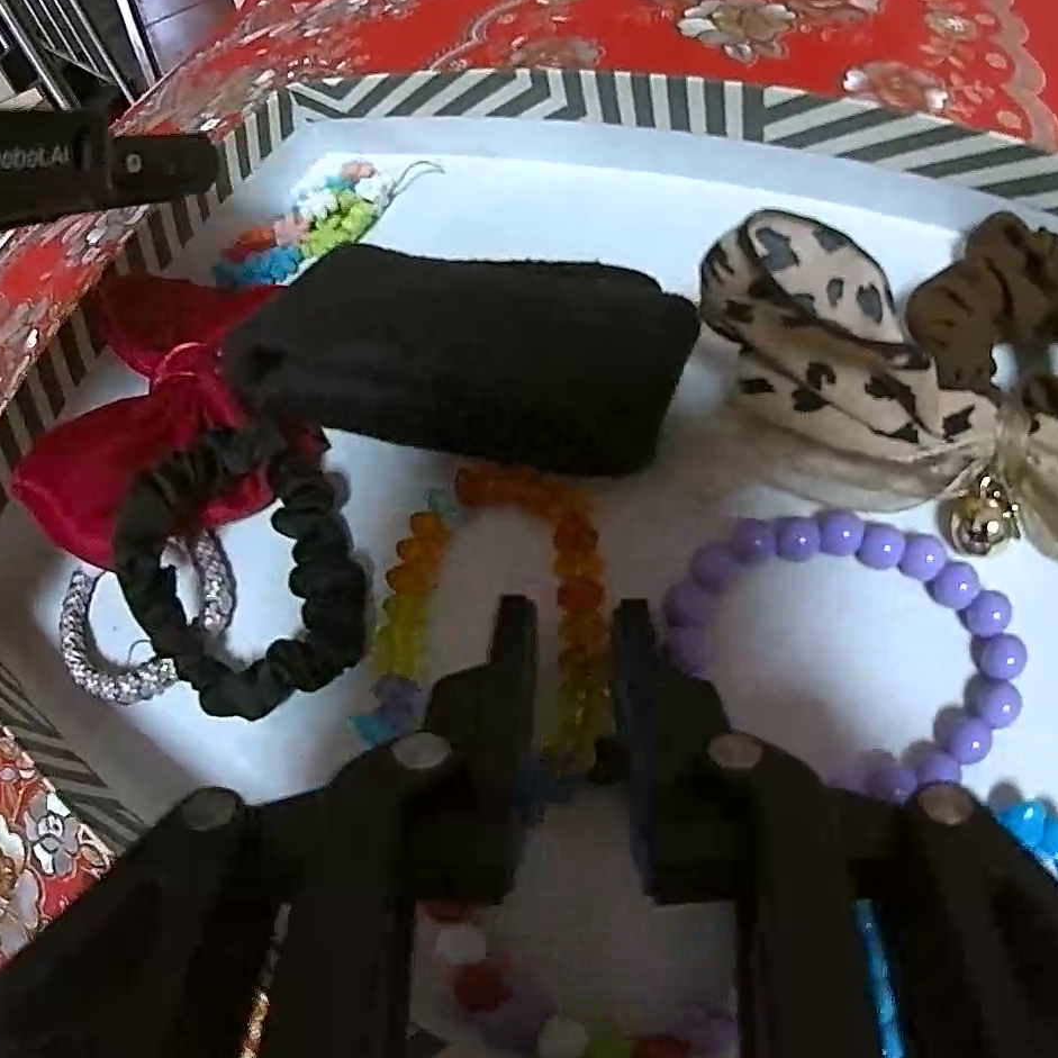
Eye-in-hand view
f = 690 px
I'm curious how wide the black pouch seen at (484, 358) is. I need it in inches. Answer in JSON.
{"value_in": 1.8}
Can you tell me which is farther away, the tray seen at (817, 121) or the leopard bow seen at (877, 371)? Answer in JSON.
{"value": "tray"}
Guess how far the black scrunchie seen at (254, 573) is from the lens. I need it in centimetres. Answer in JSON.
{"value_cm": 15.7}
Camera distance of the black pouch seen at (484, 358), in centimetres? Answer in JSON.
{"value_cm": 14.5}
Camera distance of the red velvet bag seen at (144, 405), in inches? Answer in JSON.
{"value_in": 6.3}
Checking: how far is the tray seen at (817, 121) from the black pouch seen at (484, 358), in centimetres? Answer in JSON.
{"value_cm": 11.2}
